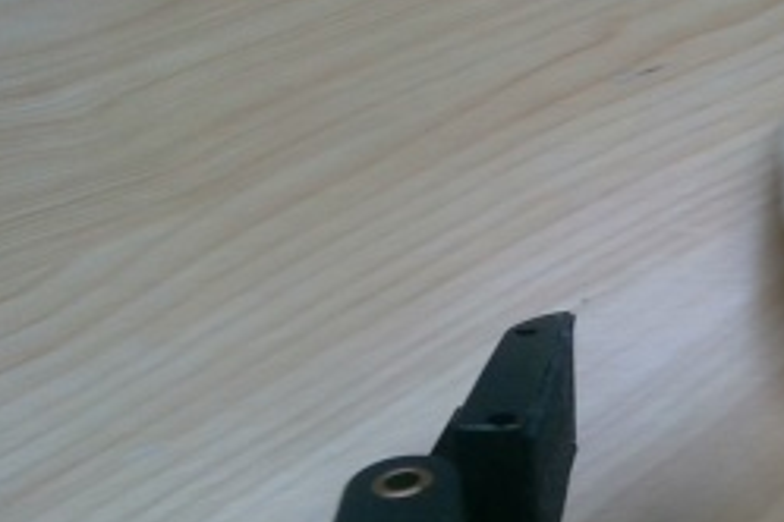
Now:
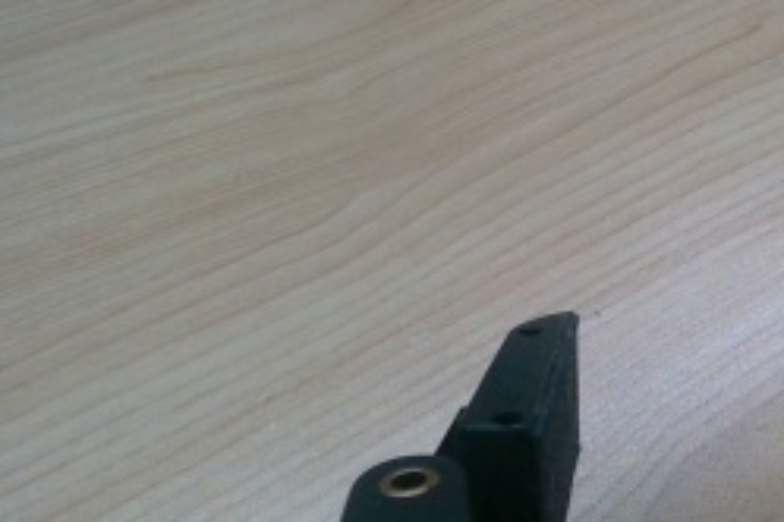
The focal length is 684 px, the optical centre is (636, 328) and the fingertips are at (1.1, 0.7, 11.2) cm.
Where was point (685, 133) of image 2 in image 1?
[518, 165]
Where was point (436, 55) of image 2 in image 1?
[215, 62]
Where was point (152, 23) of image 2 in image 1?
out of view
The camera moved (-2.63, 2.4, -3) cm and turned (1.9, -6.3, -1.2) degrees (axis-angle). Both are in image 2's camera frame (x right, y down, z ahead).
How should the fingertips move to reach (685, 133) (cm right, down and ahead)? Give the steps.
Match in image 1: (518, 165)
Lens distortion: small
With the camera's turn undone = (518, 165) rotated by (-1.9, 6.3, 1.2) degrees = (598, 189)
Parallax in x = 598 - 685 = -87 px
Pixels from centre = 598 - 636 = -38 px
Depth = (focal length * move right - pixels from centre * move ahead) / parallax = (684 * (-2.63) - (-38) * (-3)) / (-87) = (-1798.92 - 114) / (-87) = -1912.92 / (-87) = 22.0 cm
Right of the camera = (x - centre x) * depth / focal length = (685 - 636) * 22.0 / 684 = 1.6 cm
Down from the camera = (y - centre y) * depth / focal length = (133 - 328) * 22.0 / 684 = -6.3 cm
Offset = (right, down, depth) - fingertips = (1.6, -6.3, 22.0) - (1.1, 0.7, 11.2) = (0.5, -7.0, 10.8) cm
Between the fingers? no
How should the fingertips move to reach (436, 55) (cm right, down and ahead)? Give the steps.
Match in image 1: (215, 62)
Lens distortion: small
With the camera's turn undone = (215, 62) rotated by (-1.9, 6.3, 1.2) degrees = (322, 95)
Parallax in x = 322 - 436 = -114 px
Pixels from centre = 322 - 636 = -314 px
Depth = (focal length * move right - pixels from centre * move ahead) / parallax = (684 * (-2.63) - (-314) * (-3)) / (-114) = (-1798.92 - 942) / (-114) = -2740.92 / (-114) = 24.0 cm
Right of the camera = (x - centre x) * depth / focal length = (436 - 636) * 24.0 / 684 = -7.0 cm
Down from the camera = (y - centre y) * depth / focal length = (55 - 328) * 24.0 / 684 = -9.6 cm
Offset = (right, down, depth) - fingertips = (-7.0, -9.6, 24.0) - (1.1, 0.7, 11.2) = (-8.1, -10.3, 12.8) cm
Between the fingers? no
